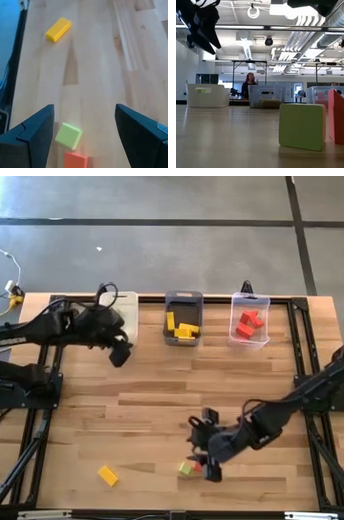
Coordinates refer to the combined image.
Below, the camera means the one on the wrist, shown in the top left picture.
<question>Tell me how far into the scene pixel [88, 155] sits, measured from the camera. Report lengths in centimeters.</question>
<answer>23.7cm</answer>
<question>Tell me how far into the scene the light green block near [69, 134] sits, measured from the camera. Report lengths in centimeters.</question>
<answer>22.2cm</answer>
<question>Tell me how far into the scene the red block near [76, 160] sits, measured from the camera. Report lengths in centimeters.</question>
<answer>20.9cm</answer>
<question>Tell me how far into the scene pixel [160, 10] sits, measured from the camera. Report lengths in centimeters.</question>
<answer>35.2cm</answer>
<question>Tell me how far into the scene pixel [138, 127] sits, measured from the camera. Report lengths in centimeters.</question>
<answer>7.9cm</answer>
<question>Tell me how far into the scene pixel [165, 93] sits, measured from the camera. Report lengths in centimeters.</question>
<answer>26.8cm</answer>
